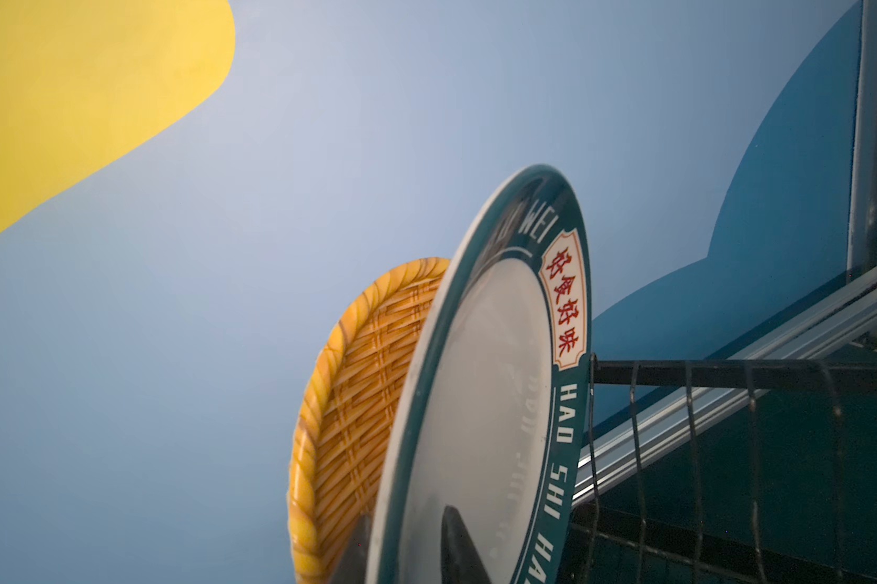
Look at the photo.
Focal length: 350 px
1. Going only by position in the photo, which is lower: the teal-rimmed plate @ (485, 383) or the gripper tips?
The gripper tips
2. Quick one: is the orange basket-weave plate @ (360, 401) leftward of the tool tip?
Yes
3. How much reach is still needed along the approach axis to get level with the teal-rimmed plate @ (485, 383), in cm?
~5 centimeters
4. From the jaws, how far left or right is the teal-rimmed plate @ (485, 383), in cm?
Right by 3 centimeters
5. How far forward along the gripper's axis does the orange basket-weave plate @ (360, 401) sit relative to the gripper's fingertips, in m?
~0.05 meters
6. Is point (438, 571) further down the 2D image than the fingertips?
Yes
